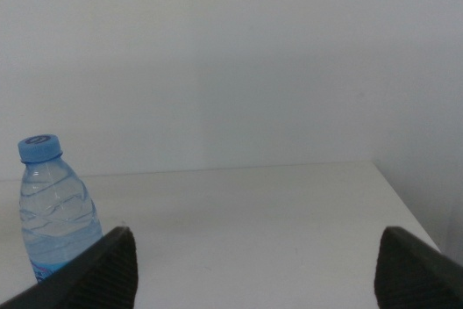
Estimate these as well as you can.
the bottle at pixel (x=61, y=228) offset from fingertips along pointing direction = 8 in
